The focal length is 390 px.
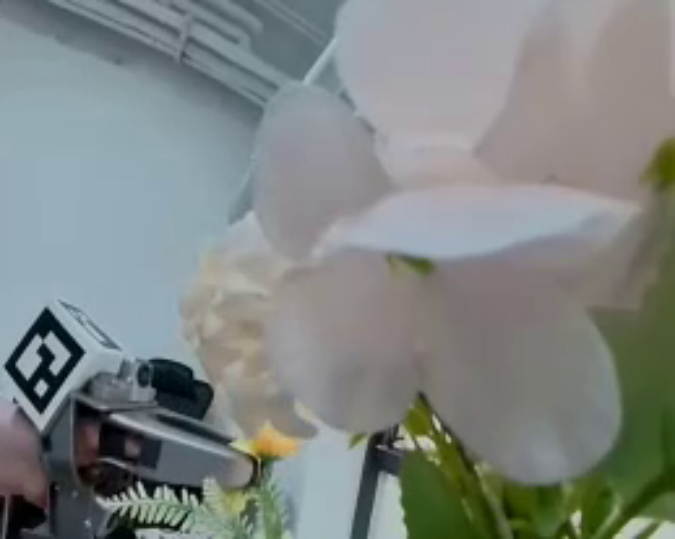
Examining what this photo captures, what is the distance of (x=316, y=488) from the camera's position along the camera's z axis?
1.55 m

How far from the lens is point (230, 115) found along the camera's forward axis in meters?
2.72

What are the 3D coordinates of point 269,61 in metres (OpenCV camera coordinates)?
(-0.468, -1.246, 2.503)

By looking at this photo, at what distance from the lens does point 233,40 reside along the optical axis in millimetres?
2465

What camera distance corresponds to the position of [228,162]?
2655 mm

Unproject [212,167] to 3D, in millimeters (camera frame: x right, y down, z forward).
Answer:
(-773, -617, 2616)

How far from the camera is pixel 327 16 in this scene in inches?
93.35

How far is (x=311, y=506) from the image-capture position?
5.014 feet

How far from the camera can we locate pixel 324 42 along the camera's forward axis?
253.9 cm

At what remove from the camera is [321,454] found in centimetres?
159.6

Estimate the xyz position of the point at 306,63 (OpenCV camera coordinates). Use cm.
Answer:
(-25.5, -125.9, 253.8)

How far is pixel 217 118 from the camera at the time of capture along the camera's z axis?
8.838 feet
